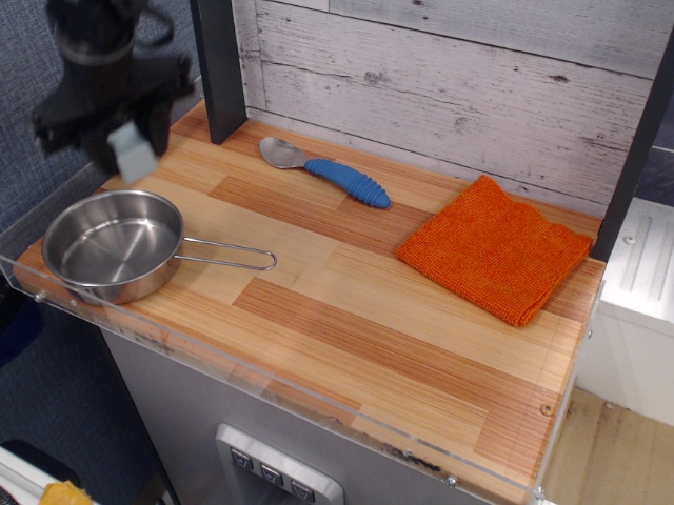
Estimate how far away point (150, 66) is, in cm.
38.5
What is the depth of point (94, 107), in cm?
36.7
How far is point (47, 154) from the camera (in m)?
0.379
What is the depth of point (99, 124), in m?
0.385
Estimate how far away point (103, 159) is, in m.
0.398
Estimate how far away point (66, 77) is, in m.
0.375
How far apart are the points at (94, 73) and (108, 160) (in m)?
0.073
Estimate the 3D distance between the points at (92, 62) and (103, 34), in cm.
1.7
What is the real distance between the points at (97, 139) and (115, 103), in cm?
2.6
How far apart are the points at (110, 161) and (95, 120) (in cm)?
2.9
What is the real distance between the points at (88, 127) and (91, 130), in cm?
0.2
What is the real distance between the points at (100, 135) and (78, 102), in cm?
2.2
